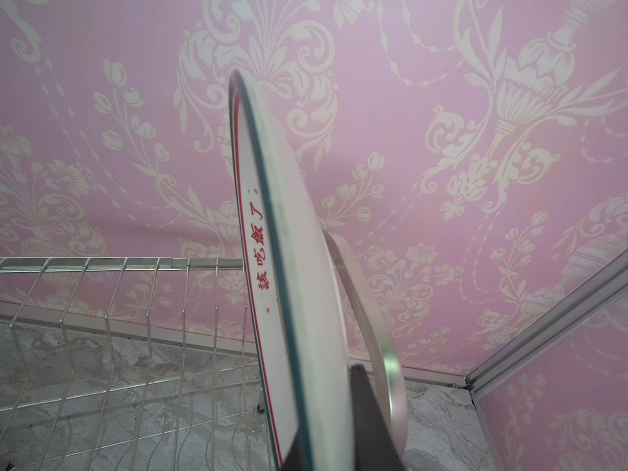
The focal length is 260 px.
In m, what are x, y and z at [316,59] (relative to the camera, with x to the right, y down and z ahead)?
(0.003, -0.168, 0.270)

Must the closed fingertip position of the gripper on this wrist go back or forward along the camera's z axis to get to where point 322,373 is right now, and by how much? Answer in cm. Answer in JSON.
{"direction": "back", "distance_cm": 3.1}

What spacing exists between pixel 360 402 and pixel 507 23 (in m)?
0.335

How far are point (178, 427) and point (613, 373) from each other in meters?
0.704

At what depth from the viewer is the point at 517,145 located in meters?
0.303

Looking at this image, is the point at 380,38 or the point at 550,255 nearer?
the point at 380,38

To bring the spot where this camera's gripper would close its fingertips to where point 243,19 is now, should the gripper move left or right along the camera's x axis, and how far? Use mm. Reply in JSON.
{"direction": "left", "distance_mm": 75}

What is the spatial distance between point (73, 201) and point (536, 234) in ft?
2.208

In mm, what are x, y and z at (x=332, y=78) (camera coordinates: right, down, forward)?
(20, -156, 278)

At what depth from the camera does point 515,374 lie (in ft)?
1.828

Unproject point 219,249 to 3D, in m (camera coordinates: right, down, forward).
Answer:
(-0.145, 0.019, 0.428)

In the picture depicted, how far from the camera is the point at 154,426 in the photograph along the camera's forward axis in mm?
431

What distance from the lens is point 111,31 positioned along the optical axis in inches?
10.66

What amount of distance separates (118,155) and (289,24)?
0.836ft

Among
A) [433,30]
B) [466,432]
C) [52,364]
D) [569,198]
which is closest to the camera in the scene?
[433,30]

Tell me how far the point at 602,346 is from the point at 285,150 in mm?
643

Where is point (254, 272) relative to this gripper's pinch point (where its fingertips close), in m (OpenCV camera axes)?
(-0.046, -0.028, 0.074)

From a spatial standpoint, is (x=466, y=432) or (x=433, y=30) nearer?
(x=433, y=30)

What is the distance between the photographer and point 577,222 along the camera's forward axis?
360 mm

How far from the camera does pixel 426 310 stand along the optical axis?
0.498m

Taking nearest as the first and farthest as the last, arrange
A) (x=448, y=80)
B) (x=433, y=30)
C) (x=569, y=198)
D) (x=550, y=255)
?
(x=433, y=30)
(x=448, y=80)
(x=569, y=198)
(x=550, y=255)

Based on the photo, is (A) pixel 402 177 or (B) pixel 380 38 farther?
(A) pixel 402 177

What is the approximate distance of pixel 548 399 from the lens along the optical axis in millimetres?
483

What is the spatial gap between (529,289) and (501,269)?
89 mm

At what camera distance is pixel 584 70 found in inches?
9.90

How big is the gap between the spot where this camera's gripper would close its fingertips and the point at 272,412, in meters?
0.074

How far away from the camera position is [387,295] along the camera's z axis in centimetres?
47.7
